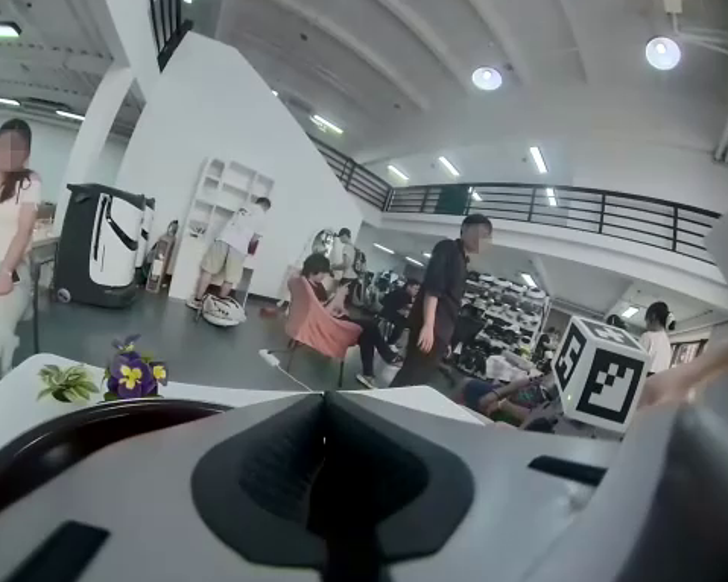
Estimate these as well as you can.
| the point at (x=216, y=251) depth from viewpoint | 2.375 m. |
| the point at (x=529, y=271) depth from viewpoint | 4.512 m. |
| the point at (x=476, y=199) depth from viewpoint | 4.720 m. |
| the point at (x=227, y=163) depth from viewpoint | 2.450 m. |
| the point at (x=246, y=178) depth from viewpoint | 2.716 m. |
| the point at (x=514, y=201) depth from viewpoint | 4.167 m. |
